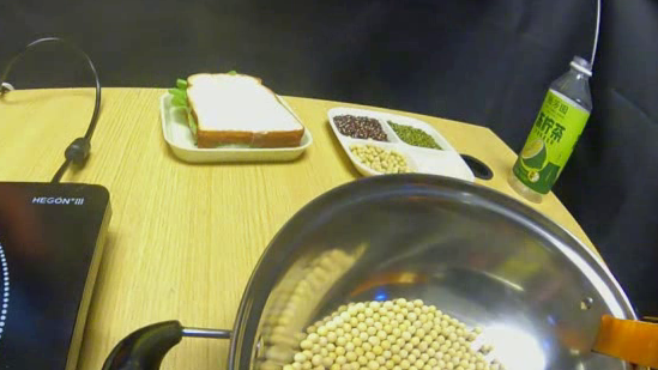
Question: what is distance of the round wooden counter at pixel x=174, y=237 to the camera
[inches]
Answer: The depth is 9.7in.

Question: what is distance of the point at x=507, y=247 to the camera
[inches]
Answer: The depth is 9.8in.

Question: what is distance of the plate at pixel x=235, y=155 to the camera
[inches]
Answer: The depth is 13.1in.

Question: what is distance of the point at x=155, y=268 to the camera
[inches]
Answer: The depth is 8.6in.

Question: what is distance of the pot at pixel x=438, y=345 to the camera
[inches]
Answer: The depth is 8.5in.

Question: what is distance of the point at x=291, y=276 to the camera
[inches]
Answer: The depth is 6.7in.

